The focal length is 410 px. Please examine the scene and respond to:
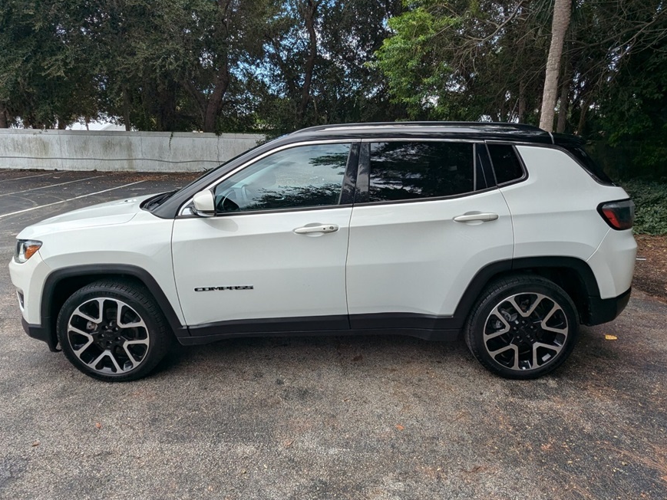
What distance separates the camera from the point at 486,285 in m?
2.90

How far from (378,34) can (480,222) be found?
1790 centimetres

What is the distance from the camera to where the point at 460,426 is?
8.20ft

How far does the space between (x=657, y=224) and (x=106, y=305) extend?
9.27m

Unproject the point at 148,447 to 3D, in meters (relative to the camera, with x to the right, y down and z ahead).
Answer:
(-1.06, 1.13, 2.39)

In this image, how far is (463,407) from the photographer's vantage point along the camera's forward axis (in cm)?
267

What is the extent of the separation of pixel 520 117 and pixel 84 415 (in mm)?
12885

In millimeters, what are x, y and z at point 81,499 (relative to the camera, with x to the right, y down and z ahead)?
(-1233, 1222, 2050)

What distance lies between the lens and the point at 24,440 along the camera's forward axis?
246 cm

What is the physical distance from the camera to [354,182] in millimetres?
2835

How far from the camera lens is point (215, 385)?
2.97 meters

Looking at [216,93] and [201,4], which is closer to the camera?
[201,4]

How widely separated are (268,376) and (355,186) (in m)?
1.53

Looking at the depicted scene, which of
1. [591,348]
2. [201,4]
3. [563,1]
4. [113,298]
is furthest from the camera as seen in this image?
[201,4]

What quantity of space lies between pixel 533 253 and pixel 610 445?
1194 millimetres

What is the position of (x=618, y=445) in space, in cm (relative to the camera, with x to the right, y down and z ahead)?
(161, 111, 232)

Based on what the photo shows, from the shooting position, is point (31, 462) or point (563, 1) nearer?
point (31, 462)

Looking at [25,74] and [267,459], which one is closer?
[267,459]

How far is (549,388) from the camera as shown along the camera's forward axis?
2853 mm

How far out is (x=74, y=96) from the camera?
61.8ft

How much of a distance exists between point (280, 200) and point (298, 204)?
13 centimetres

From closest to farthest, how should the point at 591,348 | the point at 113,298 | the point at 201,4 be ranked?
the point at 113,298
the point at 591,348
the point at 201,4

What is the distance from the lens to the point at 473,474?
215 cm
